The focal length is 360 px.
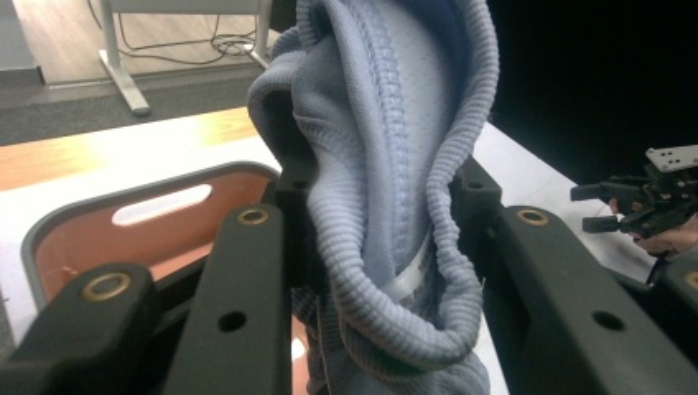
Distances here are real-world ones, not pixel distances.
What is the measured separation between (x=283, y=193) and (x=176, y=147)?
459mm

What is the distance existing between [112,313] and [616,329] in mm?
77

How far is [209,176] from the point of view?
32.4cm

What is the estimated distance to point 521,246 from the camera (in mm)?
71

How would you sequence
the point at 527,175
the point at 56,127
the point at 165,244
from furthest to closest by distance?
the point at 56,127
the point at 527,175
the point at 165,244

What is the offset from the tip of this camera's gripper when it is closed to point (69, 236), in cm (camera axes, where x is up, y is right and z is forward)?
(-3.3, -21.4, 15.8)

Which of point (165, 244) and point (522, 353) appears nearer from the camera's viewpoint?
point (522, 353)

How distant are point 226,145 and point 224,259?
1.494ft

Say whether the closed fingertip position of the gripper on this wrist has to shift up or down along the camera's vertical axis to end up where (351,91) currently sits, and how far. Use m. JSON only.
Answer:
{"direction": "up", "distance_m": 0.021}

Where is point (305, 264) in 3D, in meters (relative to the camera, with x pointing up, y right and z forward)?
(-0.016, -0.011, 0.088)

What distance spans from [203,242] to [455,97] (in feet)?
1.083

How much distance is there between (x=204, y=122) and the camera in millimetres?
543

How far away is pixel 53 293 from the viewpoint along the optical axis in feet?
0.822

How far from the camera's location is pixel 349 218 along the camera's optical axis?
83mm

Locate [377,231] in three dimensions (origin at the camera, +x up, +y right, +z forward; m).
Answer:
(-0.008, 0.007, 0.084)

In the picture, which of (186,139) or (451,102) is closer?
(451,102)

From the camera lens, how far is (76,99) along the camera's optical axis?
144.3 cm

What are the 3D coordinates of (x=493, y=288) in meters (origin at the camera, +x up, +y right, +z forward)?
(-0.021, 0.034, 0.084)

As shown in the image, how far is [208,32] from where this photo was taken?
7.271ft

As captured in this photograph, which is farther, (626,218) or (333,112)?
(626,218)

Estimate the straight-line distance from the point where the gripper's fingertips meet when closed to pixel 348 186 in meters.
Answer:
0.021

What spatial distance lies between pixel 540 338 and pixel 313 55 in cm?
8.1

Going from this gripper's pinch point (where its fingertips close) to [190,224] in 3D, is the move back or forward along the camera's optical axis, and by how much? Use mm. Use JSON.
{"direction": "forward", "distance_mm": 235}

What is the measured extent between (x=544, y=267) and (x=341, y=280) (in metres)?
0.039

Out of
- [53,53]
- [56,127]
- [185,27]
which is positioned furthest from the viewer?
[185,27]

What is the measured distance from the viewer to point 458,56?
0.096 metres

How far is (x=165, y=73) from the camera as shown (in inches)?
69.34
